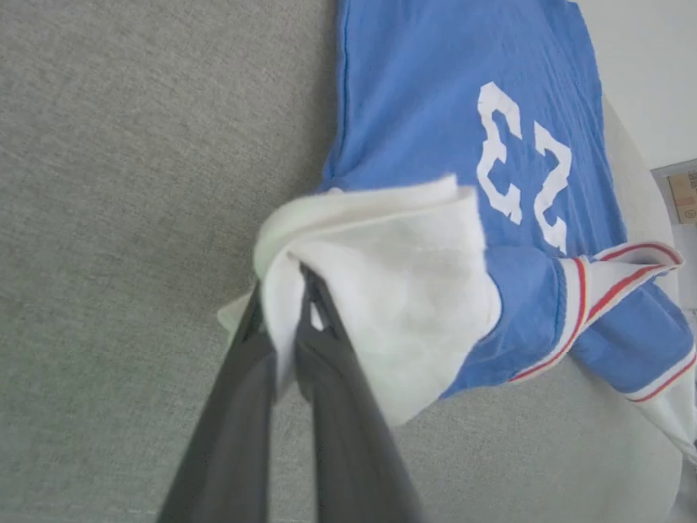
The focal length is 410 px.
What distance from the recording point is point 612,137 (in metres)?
0.483

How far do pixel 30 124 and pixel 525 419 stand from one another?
31.6 cm

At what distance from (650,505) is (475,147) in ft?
1.666

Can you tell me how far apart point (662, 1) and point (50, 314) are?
143.9cm

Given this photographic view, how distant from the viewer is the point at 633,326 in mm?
321

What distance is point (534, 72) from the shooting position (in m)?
0.330

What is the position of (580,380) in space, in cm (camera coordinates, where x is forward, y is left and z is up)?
(35.2, -17.8, -9.2)

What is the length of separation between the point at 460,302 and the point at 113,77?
12.5cm

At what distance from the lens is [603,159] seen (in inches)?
16.39

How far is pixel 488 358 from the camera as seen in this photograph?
0.721ft

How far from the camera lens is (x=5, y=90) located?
0.099m

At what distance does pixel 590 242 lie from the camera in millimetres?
361

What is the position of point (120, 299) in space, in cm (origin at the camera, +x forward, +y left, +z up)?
(12.2, 7.3, -1.2)

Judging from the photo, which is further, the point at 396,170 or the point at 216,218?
the point at 396,170

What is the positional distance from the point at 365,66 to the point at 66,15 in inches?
4.88

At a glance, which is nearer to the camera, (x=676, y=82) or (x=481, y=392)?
(x=481, y=392)

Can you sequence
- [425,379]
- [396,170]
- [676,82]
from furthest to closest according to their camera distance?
[676,82] → [396,170] → [425,379]

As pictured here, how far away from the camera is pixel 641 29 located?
1.152m

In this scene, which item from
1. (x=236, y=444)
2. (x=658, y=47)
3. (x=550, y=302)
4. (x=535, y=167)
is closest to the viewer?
(x=236, y=444)

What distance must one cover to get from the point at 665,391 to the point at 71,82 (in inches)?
17.14

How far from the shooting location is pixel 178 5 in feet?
0.437

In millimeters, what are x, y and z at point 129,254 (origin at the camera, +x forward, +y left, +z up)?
(123, 70, 2)

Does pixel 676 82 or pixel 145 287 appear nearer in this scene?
pixel 145 287
